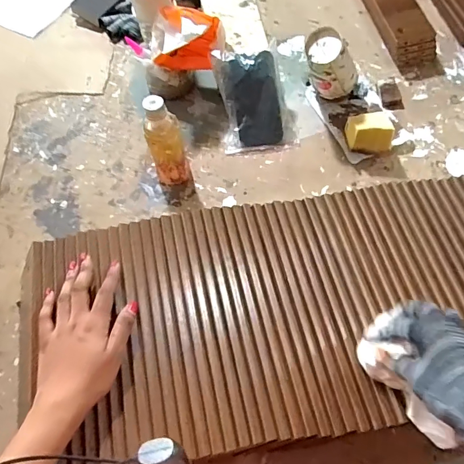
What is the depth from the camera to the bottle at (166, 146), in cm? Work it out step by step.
Opposite edges: (151, 94), (177, 185)
Physical size parallel to the image plane ≈ 14.6 cm
Apparent size = √((177 - 151)² + (185 - 94)²) = 95 px
Focal length ≈ 420 px
Depth = focal length × physical size / apparent size = 420 × 14.6 / 95 = 64.5 cm
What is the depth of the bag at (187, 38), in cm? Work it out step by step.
Opposite edges: (151, 46), (224, 46)
Physical size parallel to the image plane ≈ 13.0 cm
Apparent size = 224 - 151 = 73 px
Depth = focal length × physical size / apparent size = 420 × 13.0 / 73 = 74.8 cm
